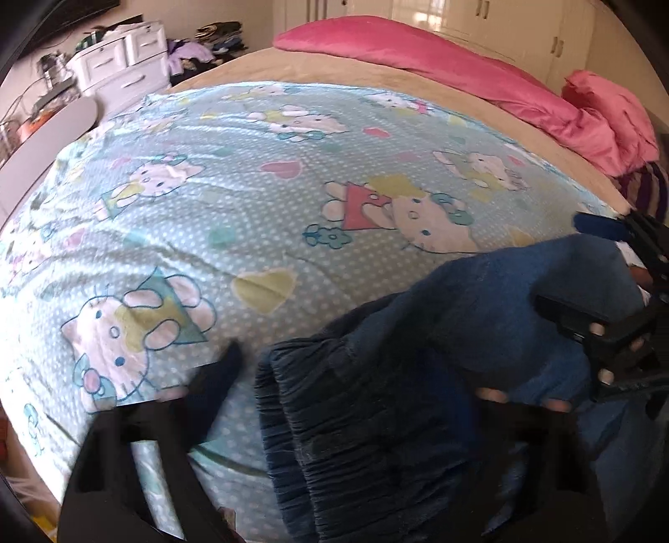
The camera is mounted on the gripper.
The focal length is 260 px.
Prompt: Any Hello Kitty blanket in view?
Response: yep

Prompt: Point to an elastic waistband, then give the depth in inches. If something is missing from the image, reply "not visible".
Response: (x=334, y=422), 4 in

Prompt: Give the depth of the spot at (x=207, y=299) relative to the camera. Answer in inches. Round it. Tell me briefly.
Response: 5 in, roughly.

